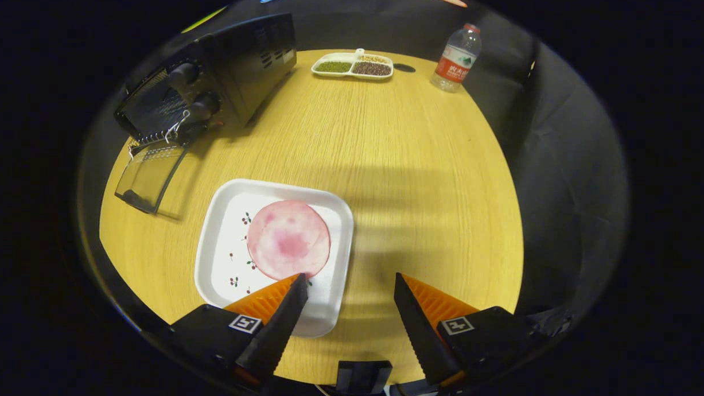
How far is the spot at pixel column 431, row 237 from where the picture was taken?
The camera is 164 mm from the spot at pixel column 431, row 237.
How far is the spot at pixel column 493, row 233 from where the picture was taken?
The camera is 163 mm from the spot at pixel column 493, row 233.
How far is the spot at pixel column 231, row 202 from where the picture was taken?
The camera is 174 mm from the spot at pixel column 231, row 202.
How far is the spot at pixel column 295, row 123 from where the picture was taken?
The camera is 220 mm from the spot at pixel column 295, row 123.
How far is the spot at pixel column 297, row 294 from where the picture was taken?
The camera is 112 mm from the spot at pixel column 297, row 294.
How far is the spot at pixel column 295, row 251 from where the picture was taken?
The camera is 152 mm from the spot at pixel column 295, row 251.
